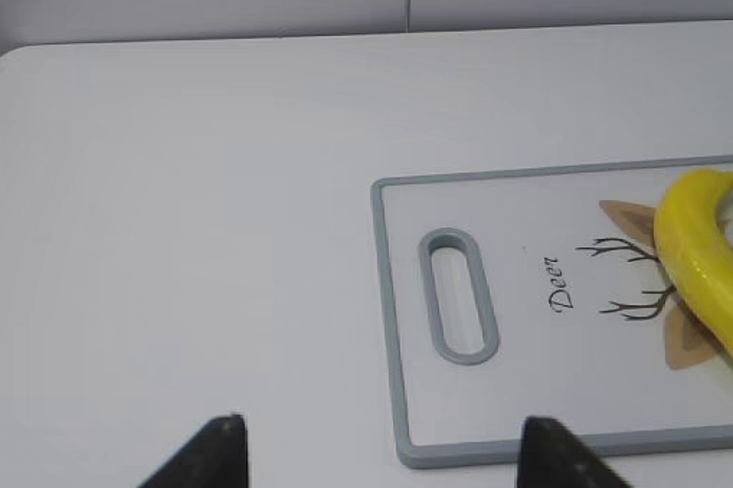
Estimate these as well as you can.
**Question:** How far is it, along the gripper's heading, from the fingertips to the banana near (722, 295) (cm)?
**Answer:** 27.3

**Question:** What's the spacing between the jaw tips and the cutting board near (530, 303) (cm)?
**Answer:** 33.9

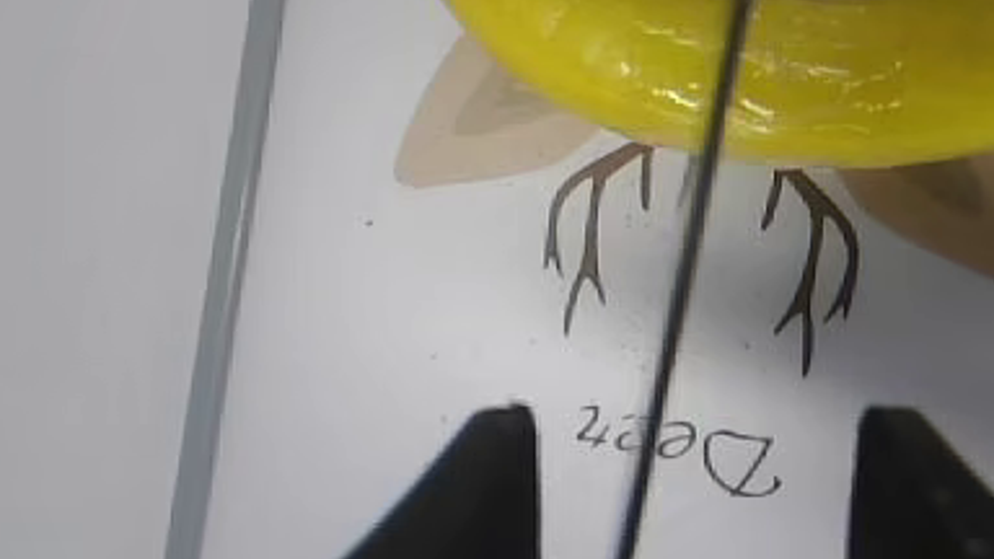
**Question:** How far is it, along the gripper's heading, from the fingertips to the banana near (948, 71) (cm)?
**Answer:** 12.8

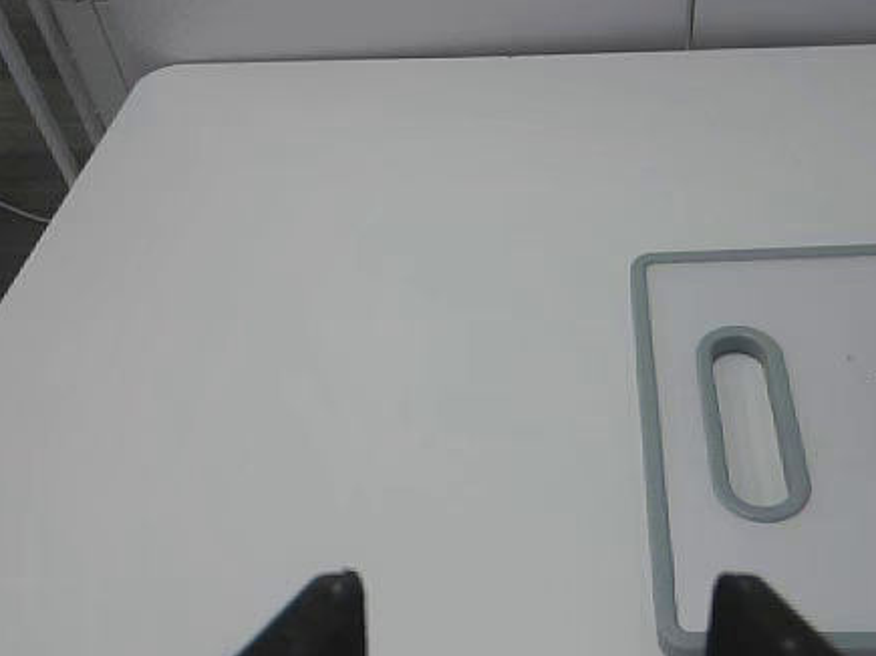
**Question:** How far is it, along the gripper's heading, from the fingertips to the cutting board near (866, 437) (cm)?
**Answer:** 29.8

